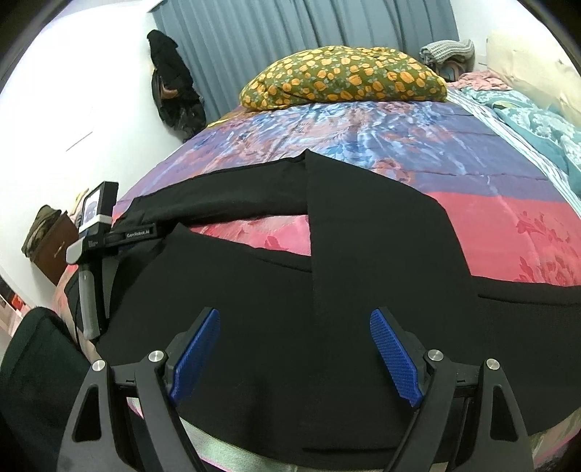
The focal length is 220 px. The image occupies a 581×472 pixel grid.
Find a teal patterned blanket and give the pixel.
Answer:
(537,123)

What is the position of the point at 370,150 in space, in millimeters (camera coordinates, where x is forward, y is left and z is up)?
(406, -154, 203)

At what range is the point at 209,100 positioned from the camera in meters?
2.222

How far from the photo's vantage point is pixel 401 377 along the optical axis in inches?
2.80

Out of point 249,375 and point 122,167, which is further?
point 122,167

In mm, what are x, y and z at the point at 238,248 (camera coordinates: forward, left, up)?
(242, 61, 2)

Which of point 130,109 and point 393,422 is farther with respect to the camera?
point 130,109

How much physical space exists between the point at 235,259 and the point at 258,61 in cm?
256.9

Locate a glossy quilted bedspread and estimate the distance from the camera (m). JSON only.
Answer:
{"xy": [363, 120], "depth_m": 0.581}

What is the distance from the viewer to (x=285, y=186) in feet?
1.102

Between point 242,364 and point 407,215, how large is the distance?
0.207 m

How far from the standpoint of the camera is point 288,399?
12.5cm

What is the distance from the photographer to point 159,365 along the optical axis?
0.064 meters

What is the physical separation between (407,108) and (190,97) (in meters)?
2.446

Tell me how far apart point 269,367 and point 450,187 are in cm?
33.4

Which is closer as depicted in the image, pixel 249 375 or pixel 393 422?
pixel 393 422

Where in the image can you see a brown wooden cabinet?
(54,250)

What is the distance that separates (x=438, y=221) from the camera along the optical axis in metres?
0.194

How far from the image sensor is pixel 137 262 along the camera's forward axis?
270 millimetres

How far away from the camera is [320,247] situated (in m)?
0.212

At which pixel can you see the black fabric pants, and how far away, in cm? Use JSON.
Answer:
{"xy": [363, 254], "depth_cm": 19.4}
